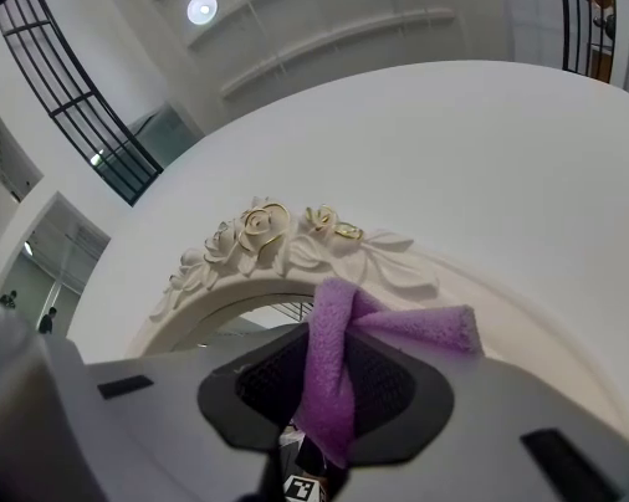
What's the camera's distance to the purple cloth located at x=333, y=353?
97 millimetres or so.
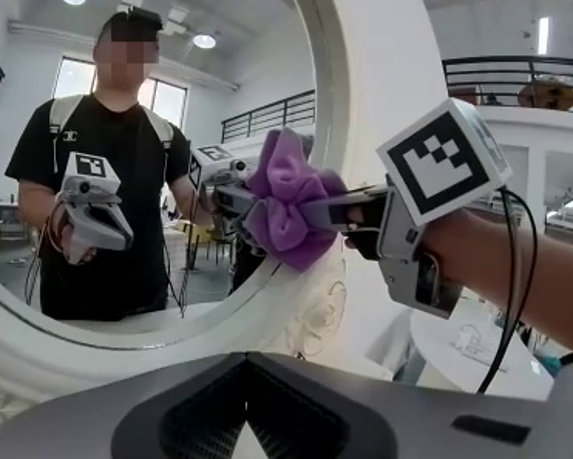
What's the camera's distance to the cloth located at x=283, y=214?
256 millimetres or so.
